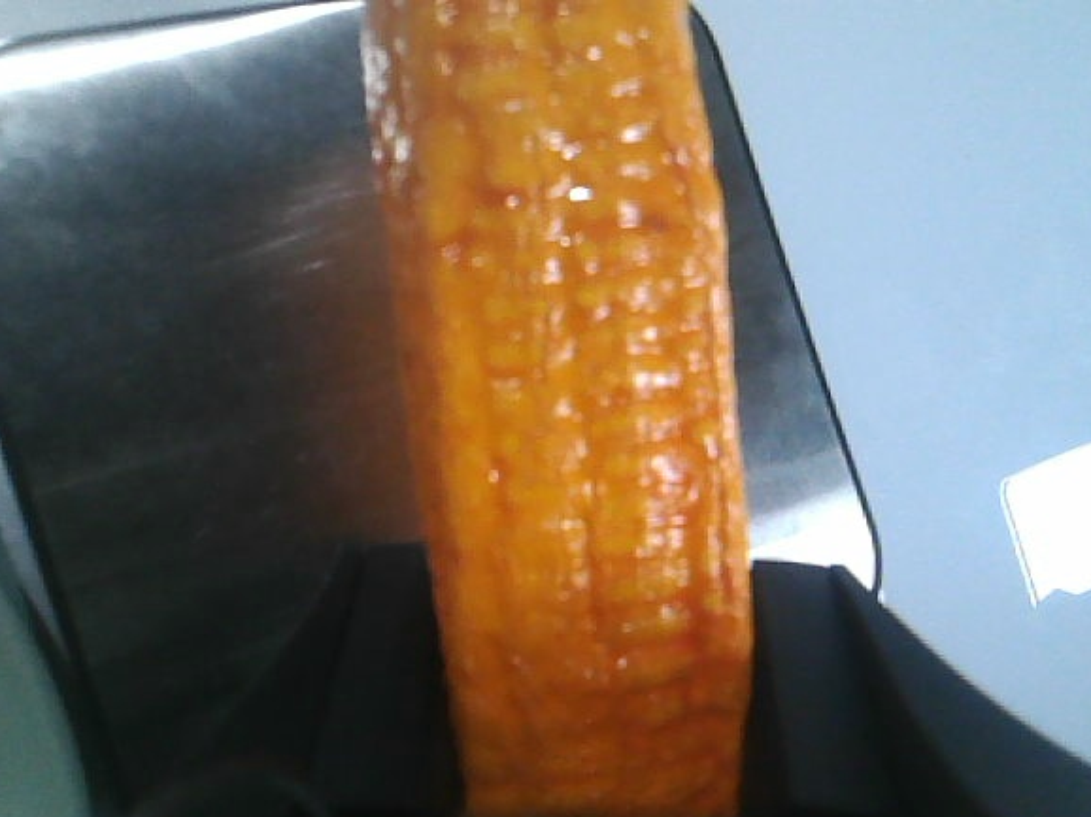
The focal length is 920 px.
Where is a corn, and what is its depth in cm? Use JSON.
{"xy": [552, 197], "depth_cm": 8.8}
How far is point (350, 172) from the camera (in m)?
0.154
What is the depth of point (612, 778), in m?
0.090
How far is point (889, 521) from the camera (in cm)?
23.4
